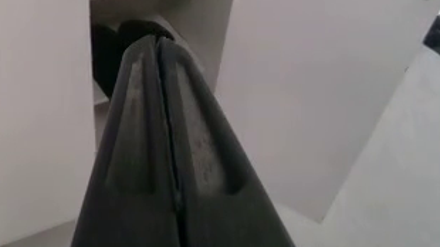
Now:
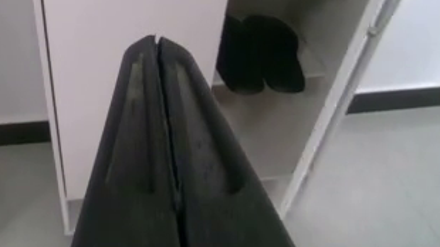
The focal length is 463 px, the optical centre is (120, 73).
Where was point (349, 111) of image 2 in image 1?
hidden
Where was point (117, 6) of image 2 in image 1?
out of view
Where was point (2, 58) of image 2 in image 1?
out of view
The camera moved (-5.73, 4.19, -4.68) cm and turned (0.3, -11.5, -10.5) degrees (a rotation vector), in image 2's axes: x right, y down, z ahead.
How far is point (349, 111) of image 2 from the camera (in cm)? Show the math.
Match in image 1: hidden, so can't triangulate
Depth by eye ≈ 125.0 cm
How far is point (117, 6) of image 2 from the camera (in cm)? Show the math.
Match in image 1: out of view, so can't triangulate
Depth by eye ≈ 63.2 cm
